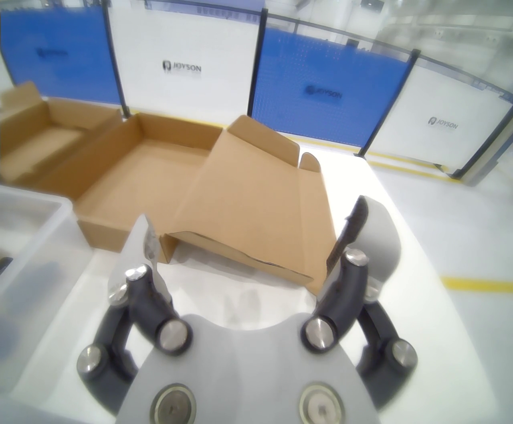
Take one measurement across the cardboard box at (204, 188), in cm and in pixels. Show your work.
Real size ~ 48.8 cm
Edges: (67, 160), (330, 214)
Apparent size = sqrt((330 - 67)**2 + (214 - 160)**2) = 268 px
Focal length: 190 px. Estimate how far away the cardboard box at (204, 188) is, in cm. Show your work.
Depth = focal length * real size / apparent size = 190 * 48.8 / 268 = 34.6 cm
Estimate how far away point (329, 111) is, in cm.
221.3
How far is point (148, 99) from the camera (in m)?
2.235
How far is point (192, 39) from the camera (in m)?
1.811
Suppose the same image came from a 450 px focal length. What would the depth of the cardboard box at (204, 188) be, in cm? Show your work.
Depth = focal length * real size / apparent size = 450 * 48.8 / 268 = 81.9 cm
